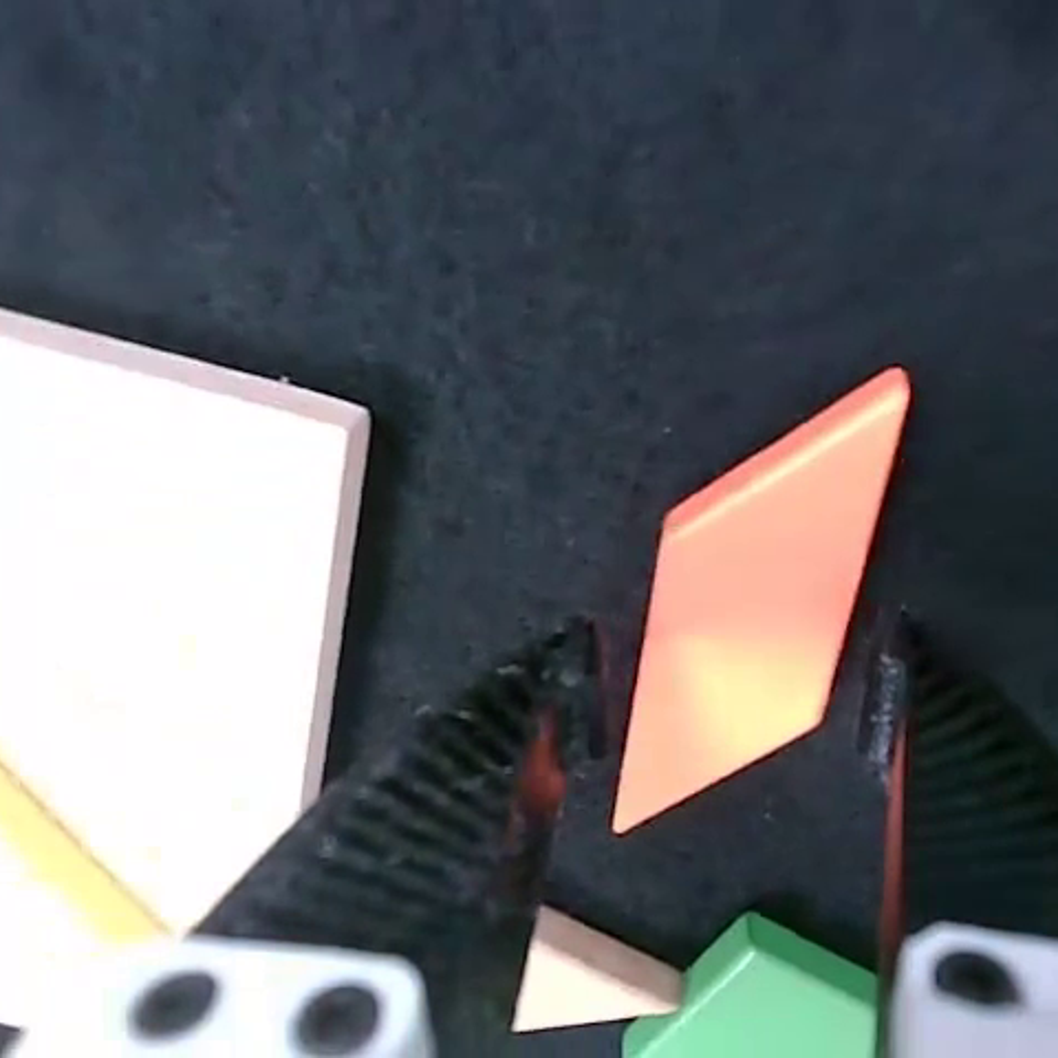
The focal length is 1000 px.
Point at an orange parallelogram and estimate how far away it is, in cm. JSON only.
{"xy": [757, 607], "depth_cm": 13.4}
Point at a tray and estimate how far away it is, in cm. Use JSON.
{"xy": [164, 554], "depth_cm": 13.6}
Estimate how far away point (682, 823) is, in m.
0.16
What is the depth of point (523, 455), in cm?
13.2
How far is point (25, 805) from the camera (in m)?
0.15
